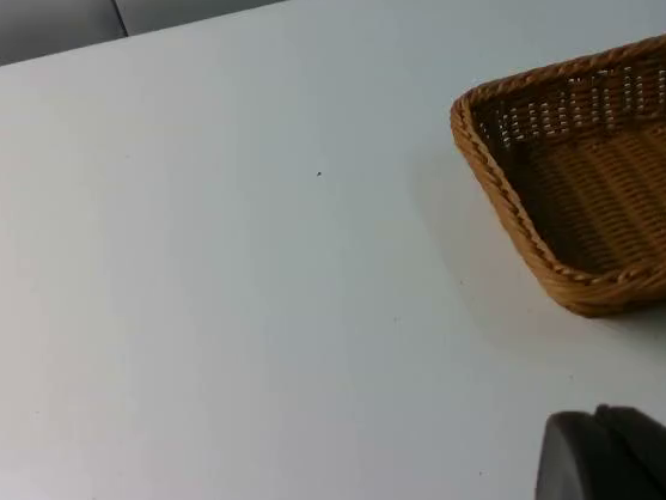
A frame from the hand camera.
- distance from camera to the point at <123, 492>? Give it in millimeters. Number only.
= 429
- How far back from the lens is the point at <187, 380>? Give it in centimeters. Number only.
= 47.4
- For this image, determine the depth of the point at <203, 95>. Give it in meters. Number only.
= 0.681
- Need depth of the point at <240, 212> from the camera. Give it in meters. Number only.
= 0.571
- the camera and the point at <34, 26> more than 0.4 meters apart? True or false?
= true
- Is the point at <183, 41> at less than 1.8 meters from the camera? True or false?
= true
